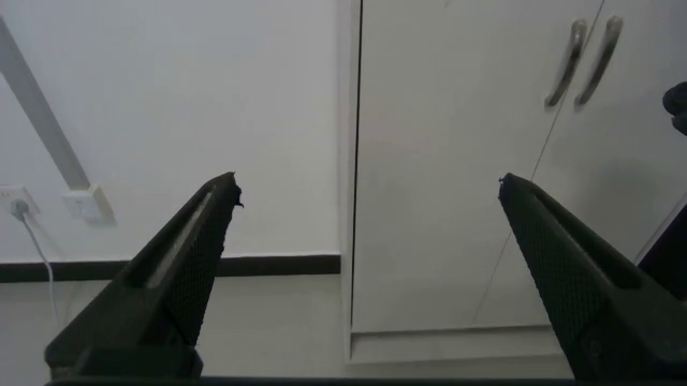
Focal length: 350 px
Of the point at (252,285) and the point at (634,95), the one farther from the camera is the point at (252,285).
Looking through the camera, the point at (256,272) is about 0.881 meters away.
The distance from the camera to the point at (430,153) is 0.426 meters.
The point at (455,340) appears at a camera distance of 0.781 meters.
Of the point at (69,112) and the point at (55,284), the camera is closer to the point at (69,112).
